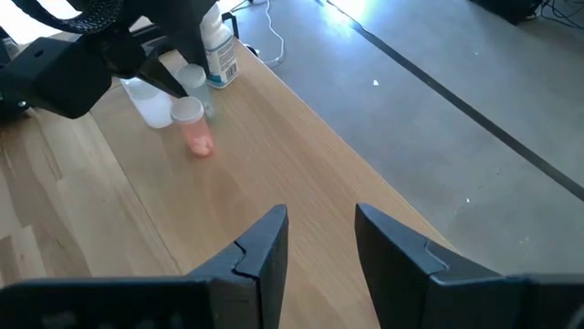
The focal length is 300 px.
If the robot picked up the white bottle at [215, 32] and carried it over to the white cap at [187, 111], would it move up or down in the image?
down

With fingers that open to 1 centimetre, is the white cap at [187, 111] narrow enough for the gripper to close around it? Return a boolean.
False

